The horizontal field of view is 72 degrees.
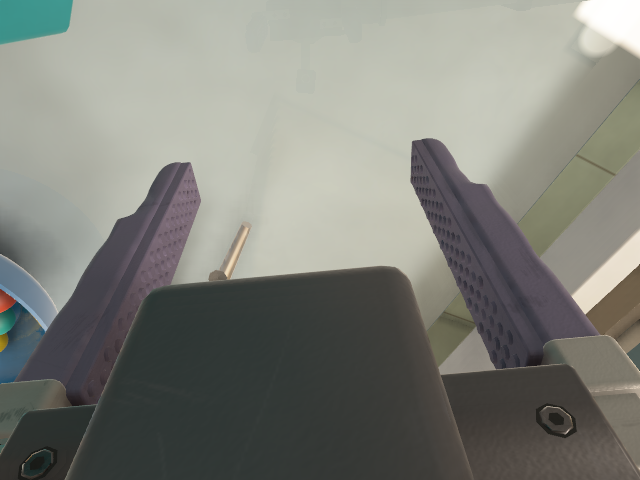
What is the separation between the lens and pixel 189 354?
4.2 cm

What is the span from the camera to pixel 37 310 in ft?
1.032

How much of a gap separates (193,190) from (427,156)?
8.4 cm

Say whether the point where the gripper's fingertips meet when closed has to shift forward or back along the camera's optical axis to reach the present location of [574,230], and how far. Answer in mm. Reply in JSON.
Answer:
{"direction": "forward", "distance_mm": 174}

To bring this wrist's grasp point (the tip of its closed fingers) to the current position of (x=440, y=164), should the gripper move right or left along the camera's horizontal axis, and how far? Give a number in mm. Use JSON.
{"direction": "right", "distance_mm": 45}

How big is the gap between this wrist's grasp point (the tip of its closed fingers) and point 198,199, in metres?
0.041

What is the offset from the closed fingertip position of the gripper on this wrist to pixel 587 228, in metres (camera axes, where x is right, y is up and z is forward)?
(0.206, -0.017, 0.164)

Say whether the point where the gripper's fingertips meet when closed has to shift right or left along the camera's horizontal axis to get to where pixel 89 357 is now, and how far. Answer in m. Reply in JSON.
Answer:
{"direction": "left", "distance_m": 0.039}

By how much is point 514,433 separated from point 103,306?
0.084 meters

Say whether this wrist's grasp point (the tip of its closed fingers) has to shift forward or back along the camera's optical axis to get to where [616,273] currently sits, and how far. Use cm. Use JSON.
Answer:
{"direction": "forward", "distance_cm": 14.6}

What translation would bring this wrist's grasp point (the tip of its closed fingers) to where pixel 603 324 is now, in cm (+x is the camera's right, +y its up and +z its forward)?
(87.8, -28.5, 119.5)

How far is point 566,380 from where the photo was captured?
2.42 inches

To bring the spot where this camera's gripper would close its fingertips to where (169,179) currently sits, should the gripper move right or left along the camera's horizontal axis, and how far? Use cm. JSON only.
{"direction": "left", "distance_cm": 4.4}

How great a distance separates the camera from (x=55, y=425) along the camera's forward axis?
0.062 m

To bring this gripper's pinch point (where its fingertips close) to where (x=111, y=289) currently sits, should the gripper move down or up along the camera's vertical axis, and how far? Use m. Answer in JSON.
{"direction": "down", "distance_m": 0.037}

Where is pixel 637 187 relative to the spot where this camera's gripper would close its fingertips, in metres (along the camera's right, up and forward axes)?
(0.224, 0.010, 0.137)

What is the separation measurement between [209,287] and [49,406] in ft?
0.158

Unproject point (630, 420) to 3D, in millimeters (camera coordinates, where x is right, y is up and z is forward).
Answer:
(47, -27, 67)

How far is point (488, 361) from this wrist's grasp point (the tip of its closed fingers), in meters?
0.289

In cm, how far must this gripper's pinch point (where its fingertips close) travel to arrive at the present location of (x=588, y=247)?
25.8
